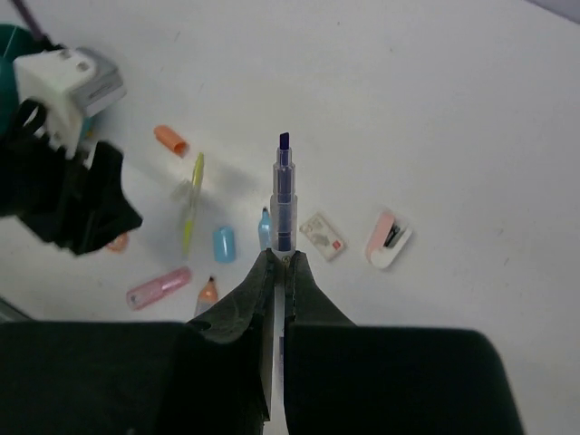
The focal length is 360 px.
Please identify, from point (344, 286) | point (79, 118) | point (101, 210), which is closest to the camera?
point (79, 118)

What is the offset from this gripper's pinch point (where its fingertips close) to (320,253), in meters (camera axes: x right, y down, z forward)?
(0.034, 0.029, 0.302)

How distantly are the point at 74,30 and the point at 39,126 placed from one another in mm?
346

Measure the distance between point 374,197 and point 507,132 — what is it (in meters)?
0.19

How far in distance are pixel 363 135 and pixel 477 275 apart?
0.742ft

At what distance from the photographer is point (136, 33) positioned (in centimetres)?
50.1

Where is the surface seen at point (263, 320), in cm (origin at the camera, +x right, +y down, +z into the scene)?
(-0.8, 2.4, 8.0)

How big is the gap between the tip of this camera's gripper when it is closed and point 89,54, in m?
0.22

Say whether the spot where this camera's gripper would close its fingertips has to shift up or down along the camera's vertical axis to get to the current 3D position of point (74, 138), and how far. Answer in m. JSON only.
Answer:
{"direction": "up", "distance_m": 0.075}

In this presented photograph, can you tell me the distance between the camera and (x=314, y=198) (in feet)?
1.51

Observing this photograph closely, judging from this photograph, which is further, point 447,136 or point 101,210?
point 447,136

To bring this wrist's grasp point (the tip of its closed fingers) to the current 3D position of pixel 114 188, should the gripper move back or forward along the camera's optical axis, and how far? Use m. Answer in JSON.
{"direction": "forward", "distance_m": 0.149}

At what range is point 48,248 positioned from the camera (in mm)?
475

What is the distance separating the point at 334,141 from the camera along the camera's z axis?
0.47 metres

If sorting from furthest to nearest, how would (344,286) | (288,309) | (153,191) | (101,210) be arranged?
(153,191) → (344,286) → (101,210) → (288,309)

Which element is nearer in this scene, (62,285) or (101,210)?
(101,210)

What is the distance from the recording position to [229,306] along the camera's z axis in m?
0.09

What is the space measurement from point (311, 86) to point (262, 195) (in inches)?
6.32

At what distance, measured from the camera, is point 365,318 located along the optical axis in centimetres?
44.0

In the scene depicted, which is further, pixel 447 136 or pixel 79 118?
pixel 447 136

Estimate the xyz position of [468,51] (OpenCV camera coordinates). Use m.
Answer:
(0.227, -0.218, 0.469)

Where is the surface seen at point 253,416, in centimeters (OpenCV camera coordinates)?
(-0.9, 4.1, 7.1)

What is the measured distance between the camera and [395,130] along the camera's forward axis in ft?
1.52

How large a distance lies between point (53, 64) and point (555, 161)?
1.760ft

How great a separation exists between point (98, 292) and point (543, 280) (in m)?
0.56

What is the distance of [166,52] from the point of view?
49.5 cm

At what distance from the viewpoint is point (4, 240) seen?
0.48m
